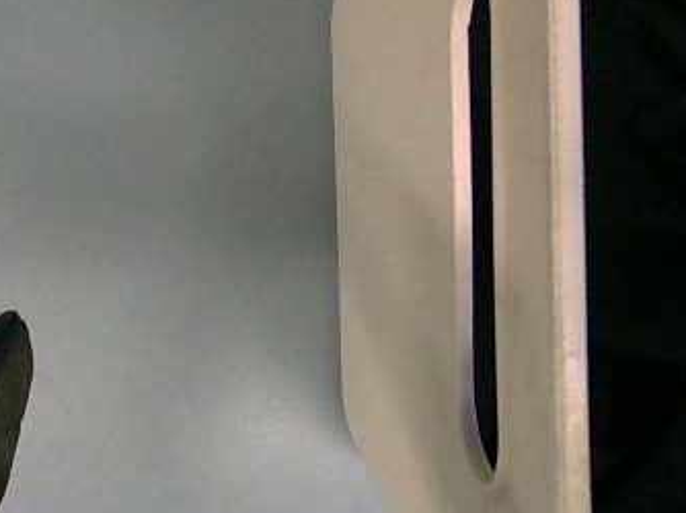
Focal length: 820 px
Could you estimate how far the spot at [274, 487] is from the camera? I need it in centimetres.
~31.1 cm
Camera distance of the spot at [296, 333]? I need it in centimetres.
~31.1 cm
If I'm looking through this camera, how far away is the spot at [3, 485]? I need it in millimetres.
~95 mm
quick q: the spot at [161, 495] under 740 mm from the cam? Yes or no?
Yes
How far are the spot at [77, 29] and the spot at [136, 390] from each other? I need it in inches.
~5.3 in
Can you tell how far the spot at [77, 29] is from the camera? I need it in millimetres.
~293 mm
